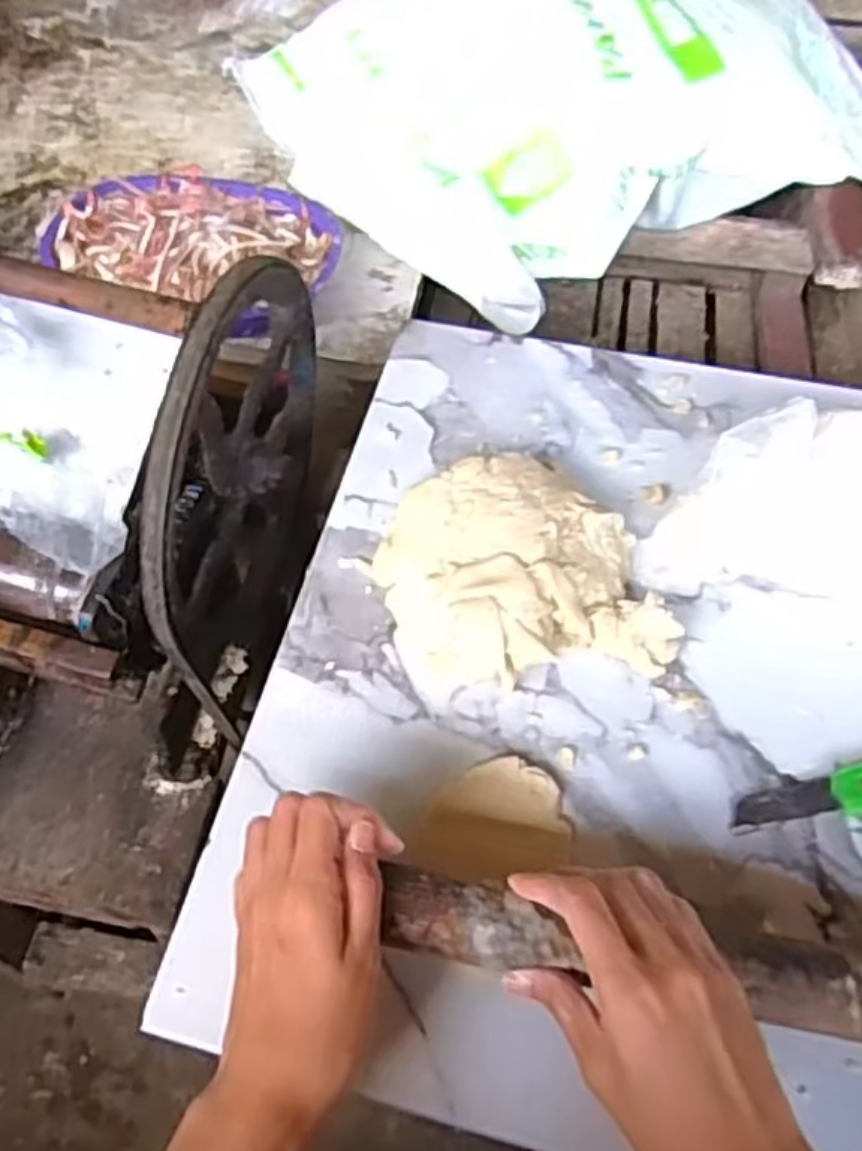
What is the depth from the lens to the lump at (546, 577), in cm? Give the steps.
Opposite edges: (394, 626), (683, 628)
True size parallel to the image plane ≈ 16.4 cm
Size in the image = √((683 − 394)² + (628 − 626)²) = 289 px
Focal length ≈ 940 px
Depth = focal length × true size / size in the image = 940 × 16.4 / 289 = 53.3 cm
